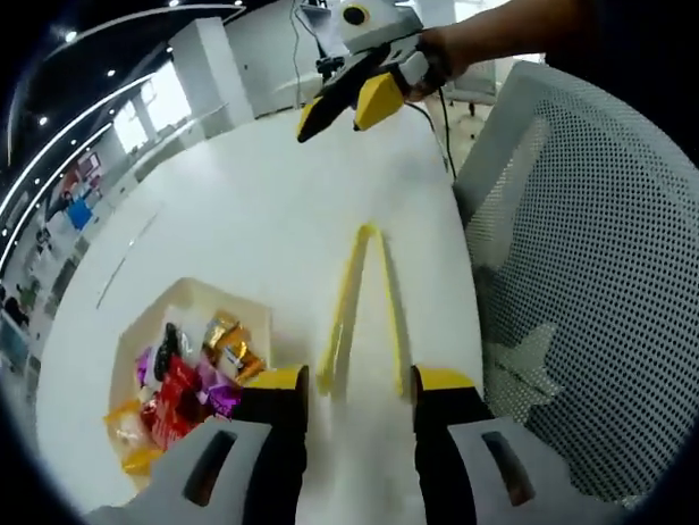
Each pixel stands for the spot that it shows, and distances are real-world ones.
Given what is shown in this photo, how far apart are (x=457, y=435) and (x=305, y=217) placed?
240 millimetres

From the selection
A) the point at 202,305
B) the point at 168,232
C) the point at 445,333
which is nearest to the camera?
the point at 445,333

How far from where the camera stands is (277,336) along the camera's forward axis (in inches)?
6.68

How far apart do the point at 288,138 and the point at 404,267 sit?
1.397 feet

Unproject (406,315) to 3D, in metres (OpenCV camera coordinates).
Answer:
(0.040, 0.037, 0.162)

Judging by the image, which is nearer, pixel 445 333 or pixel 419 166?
pixel 445 333

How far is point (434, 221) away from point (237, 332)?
19.6cm

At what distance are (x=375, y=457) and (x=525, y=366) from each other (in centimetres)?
11.2

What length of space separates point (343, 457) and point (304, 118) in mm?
235

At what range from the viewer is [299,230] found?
0.245 metres

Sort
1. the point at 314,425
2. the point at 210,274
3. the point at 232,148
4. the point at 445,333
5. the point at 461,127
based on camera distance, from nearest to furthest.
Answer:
1. the point at 314,425
2. the point at 445,333
3. the point at 210,274
4. the point at 232,148
5. the point at 461,127

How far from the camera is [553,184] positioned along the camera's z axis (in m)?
0.121

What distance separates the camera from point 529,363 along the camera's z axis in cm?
11.5

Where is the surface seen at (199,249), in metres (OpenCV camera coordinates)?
(-0.195, -0.017, 0.267)

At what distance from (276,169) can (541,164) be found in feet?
1.186

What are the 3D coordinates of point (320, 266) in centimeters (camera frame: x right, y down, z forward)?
(-2.5, 0.3, 20.6)

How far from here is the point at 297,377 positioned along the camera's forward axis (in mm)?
92

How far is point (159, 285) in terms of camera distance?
9.55 inches

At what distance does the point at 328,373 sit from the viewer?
146 millimetres

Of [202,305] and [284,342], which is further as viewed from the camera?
[202,305]

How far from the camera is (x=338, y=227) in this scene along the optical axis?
0.233 metres

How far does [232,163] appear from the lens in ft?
1.482
